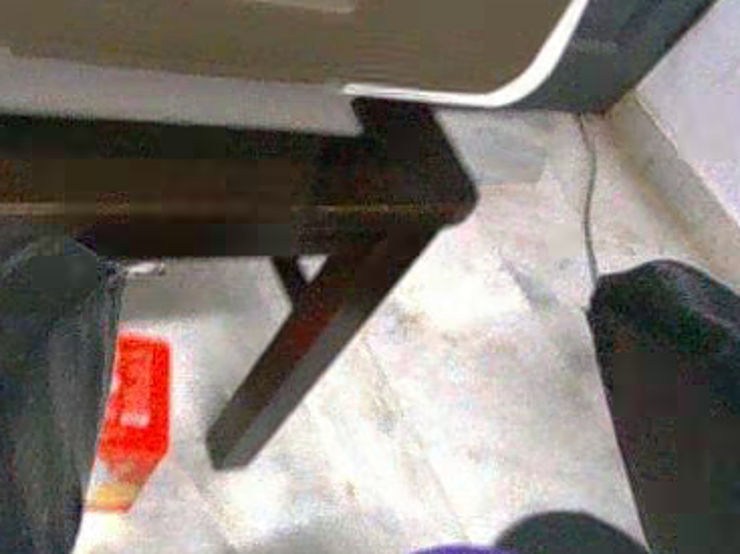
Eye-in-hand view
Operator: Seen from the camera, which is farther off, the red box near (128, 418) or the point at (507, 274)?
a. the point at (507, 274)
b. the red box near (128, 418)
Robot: a
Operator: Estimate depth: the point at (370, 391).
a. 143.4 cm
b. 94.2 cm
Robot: b
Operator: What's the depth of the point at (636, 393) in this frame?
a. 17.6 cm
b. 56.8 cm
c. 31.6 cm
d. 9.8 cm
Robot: d
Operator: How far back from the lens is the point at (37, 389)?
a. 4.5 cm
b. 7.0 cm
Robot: b
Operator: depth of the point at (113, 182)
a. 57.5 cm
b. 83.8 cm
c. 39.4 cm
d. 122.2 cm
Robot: c
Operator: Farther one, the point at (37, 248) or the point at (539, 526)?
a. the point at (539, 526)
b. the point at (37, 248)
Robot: a
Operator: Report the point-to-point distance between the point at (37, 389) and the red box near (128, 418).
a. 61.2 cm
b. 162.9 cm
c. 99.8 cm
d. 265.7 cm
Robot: a
